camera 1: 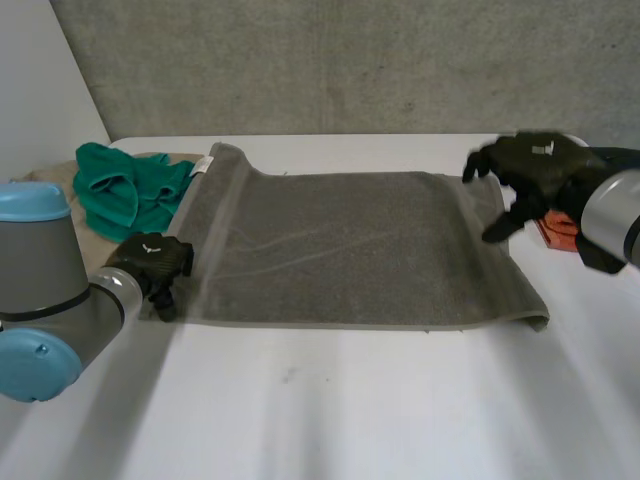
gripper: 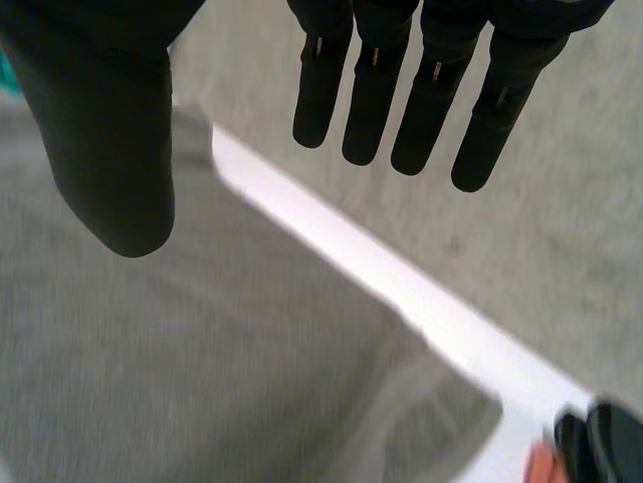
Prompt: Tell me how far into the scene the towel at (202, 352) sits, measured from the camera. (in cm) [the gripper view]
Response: 34.4cm.

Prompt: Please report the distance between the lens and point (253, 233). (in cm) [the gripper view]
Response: 52.2cm.

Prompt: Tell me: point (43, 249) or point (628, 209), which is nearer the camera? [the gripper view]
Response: Point (43, 249).

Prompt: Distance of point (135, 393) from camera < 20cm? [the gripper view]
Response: No.

